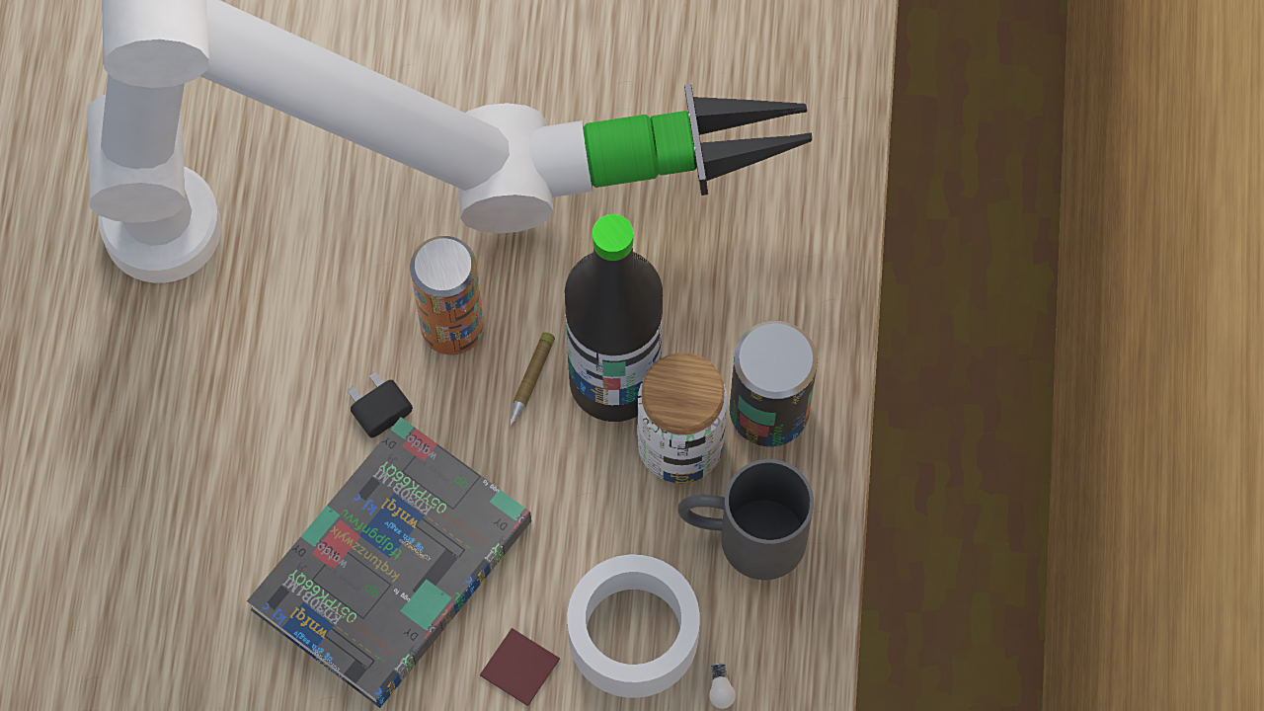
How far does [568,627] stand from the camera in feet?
7.559

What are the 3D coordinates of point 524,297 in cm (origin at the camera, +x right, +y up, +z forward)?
(-9.0, 4.9, 245.8)

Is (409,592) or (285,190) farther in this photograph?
(285,190)

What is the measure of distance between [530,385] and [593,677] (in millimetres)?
258

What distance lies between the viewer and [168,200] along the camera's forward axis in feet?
7.644

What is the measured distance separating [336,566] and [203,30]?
1.546ft

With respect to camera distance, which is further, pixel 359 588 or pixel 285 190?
pixel 285 190

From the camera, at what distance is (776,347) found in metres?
2.311

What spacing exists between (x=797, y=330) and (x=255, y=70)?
0.476m

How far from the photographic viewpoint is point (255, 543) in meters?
2.379

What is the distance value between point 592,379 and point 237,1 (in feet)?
1.657

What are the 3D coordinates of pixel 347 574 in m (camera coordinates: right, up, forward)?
(-0.228, -0.175, 2.343)

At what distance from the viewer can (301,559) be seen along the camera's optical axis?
2.348m

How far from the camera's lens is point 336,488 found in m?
2.397

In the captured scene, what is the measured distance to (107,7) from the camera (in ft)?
6.910

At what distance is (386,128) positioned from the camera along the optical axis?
2.271 meters
